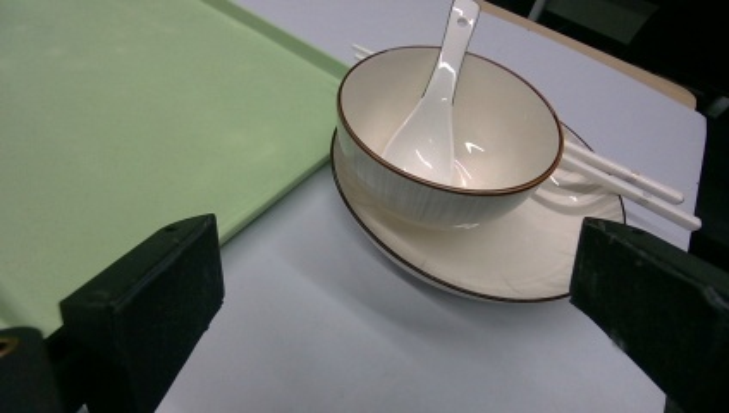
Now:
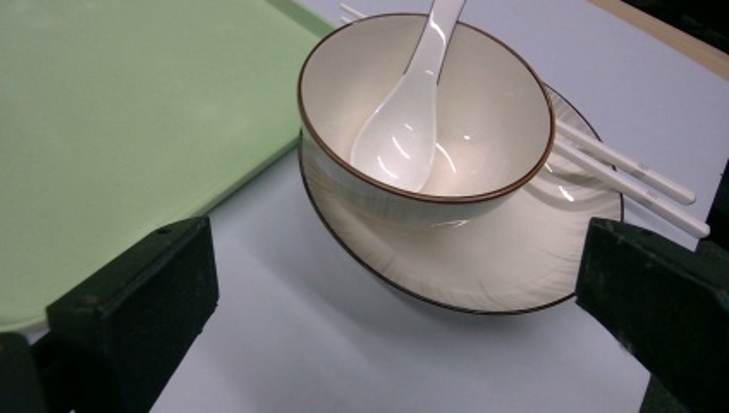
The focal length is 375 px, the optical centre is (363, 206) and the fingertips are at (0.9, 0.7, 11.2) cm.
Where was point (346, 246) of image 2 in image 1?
[385, 246]
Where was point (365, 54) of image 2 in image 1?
[388, 79]
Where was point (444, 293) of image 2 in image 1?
[473, 286]
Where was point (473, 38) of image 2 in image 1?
[481, 65]
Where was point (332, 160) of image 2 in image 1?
[372, 160]
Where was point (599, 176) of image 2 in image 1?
[599, 181]
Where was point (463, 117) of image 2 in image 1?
[477, 134]
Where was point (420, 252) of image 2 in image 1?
[447, 253]
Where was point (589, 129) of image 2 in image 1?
[582, 144]
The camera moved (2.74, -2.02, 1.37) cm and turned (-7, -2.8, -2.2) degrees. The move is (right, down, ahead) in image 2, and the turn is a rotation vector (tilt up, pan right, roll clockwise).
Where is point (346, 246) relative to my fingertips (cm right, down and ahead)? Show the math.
Match in image 1: (385, 246)
Lens distortion: small
Without the rotation = (385, 246) rotated by (7, 2.8, 2.2) degrees = (403, 201)
Disparity in x = 403 - 346 = 57 px
Pixels from centre = 403 - 363 = 40 px
Depth = (focal length · move right - pixels from centre · move ahead) / disparity = (375 · 2.74 - 40 · 1.37) / 57 = (1027.5 - 54.8) / 57 = 972.7 / 57 = 17.1 cm
Right of the camera = (x - centre x) · depth / focal length = (346 - 363) · 17.1 / 375 = -0.8 cm
Down from the camera = (y - centre y) · depth / focal length = (246 - 206) · 17.1 / 375 = 1.8 cm
Offset = (right, down, depth) - fingertips = (-0.8, 1.8, 17.1) - (0.9, 0.7, 11.2) = (-1.7, 1.1, 5.9) cm
Between the fingers? no
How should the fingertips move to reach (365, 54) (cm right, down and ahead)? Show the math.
Match in image 1: (388, 79)
Lens distortion: small
Without the rotation = (388, 79) rotated by (7, 2.8, 2.2) degrees = (414, 26)
Disparity in x = 414 - 365 = 49 px
Pixels from centre = 414 - 363 = 51 px
Depth = (focal length · move right - pixels from centre · move ahead) / disparity = (375 · 2.74 - 51 · 1.37) / 49 = (1027.5 - 69.87) / 49 = 957.63 / 49 = 19.5 cm
Right of the camera = (x - centre x) · depth / focal length = (365 - 363) · 19.5 / 375 = 0.1 cm
Down from the camera = (y - centre y) · depth / focal length = (54 - 206) · 19.5 / 375 = -7.9 cm
Offset = (right, down, depth) - fingertips = (0.1, -7.9, 19.5) - (0.9, 0.7, 11.2) = (-0.8, -8.6, 8.3) cm
Between the fingers? no
